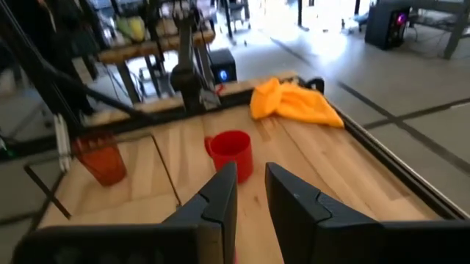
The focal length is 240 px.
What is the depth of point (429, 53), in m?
2.932
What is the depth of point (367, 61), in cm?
299.1
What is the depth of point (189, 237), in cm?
3.5
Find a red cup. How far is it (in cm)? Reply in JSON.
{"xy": [229, 146], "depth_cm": 53.9}
